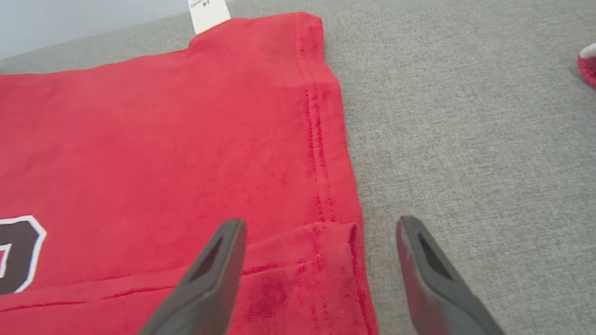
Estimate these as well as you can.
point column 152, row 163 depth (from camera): 20.5 centimetres.
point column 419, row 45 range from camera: 23.0 centimetres.
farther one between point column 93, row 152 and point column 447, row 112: Point column 93, row 152.
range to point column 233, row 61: 24.1 centimetres.
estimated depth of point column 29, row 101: 26.8 centimetres.
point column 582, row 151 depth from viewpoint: 15.9 centimetres.
